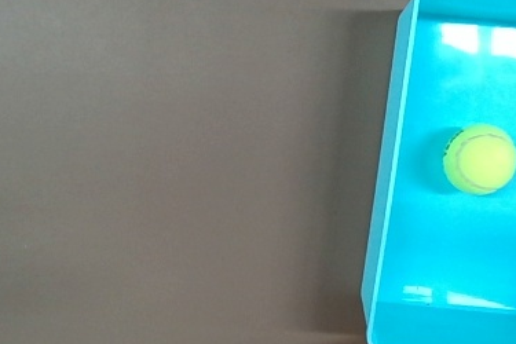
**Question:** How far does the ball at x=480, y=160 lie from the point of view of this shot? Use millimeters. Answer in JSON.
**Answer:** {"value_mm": 480}

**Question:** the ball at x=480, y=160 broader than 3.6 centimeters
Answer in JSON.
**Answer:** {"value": true}

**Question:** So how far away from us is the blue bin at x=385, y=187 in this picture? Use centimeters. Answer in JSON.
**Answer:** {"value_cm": 47.6}

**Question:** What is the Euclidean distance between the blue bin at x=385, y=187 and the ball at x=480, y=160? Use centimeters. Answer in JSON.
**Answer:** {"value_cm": 9.1}

